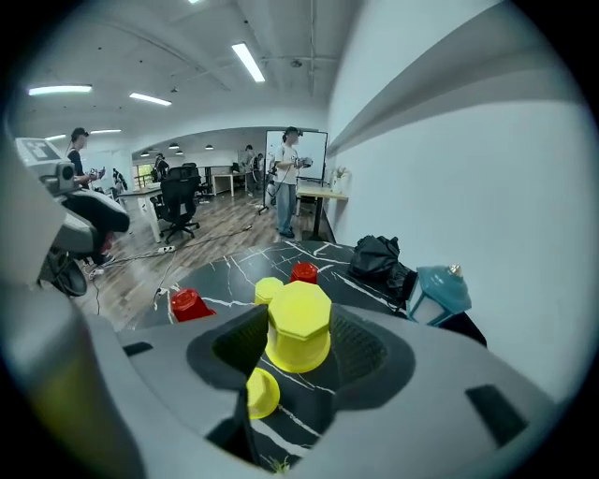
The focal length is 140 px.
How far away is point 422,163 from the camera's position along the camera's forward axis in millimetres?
467

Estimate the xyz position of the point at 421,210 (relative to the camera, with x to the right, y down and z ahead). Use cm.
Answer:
(53.3, -12.1, 49.5)

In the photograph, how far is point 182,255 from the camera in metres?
1.396

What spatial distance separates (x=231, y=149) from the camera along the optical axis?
12.935 feet

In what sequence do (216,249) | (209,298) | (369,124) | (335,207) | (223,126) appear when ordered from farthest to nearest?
(223,126), (335,207), (216,249), (369,124), (209,298)

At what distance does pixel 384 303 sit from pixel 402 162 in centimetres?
74.5

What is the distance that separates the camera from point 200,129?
2985 millimetres

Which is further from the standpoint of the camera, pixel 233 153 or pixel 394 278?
pixel 233 153

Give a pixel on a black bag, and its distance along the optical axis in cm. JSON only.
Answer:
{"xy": [379, 255], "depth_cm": 35.2}

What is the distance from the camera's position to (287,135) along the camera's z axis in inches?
65.18

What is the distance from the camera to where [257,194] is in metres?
4.519

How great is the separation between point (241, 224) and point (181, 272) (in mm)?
1354

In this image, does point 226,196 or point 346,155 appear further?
point 226,196

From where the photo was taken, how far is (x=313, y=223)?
2.658 meters

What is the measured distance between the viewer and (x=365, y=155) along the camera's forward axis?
1104 millimetres

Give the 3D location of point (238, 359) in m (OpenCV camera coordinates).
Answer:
(-0.034, 0.069, 0.061)

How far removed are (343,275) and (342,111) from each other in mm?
2039

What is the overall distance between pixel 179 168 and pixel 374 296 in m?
1.973

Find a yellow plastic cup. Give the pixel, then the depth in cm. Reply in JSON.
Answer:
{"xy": [298, 330], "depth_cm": 8.7}
